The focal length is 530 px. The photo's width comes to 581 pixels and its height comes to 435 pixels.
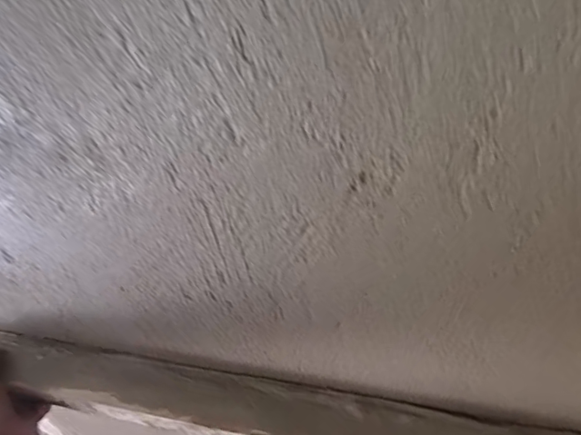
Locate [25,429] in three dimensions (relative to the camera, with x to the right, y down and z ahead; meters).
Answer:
(-0.264, 0.214, 0.527)

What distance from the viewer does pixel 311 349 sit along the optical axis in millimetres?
421

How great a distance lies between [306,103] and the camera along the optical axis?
0.24 m

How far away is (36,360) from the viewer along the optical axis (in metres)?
0.56

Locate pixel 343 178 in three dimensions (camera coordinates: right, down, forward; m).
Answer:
(0.027, -0.018, 0.269)

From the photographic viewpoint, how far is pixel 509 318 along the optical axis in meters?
0.32

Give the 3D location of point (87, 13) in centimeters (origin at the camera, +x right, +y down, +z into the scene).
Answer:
(-8.6, -8.7, 24.1)

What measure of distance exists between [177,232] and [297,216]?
9.0 centimetres

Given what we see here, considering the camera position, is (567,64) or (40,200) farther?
(40,200)

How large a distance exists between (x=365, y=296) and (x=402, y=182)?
106 millimetres

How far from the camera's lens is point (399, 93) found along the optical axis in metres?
0.22

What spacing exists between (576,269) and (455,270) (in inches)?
2.40

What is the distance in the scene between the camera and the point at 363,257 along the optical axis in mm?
313

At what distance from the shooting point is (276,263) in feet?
1.12

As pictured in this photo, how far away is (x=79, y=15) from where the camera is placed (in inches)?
9.59

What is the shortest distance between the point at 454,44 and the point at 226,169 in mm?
135

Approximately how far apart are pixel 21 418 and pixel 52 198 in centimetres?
29.4

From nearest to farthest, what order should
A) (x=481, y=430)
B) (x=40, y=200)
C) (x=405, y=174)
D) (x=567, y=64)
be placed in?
(x=567, y=64)
(x=405, y=174)
(x=40, y=200)
(x=481, y=430)

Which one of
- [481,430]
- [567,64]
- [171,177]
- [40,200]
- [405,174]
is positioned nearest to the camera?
[567,64]

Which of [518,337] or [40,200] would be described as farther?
[40,200]

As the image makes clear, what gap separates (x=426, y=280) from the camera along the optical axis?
311 millimetres

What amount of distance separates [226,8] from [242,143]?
0.07m
